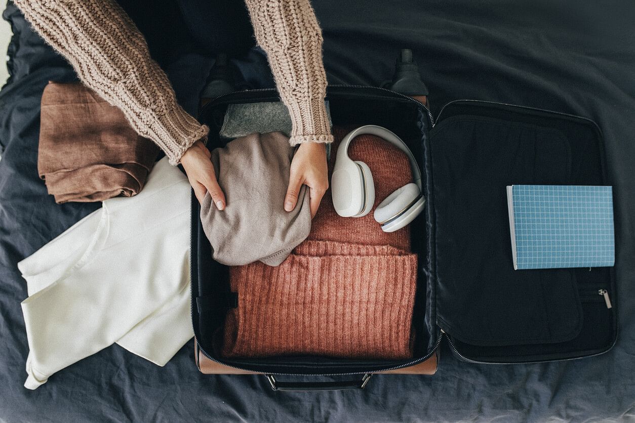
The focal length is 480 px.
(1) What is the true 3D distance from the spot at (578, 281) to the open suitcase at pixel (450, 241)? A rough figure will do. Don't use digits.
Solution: Twenty-eight centimetres
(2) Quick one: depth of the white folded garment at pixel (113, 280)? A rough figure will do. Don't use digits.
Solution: Eighty-nine centimetres
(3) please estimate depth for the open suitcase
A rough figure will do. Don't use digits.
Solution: Eighty-two centimetres
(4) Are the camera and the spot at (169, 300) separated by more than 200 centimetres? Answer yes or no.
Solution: No
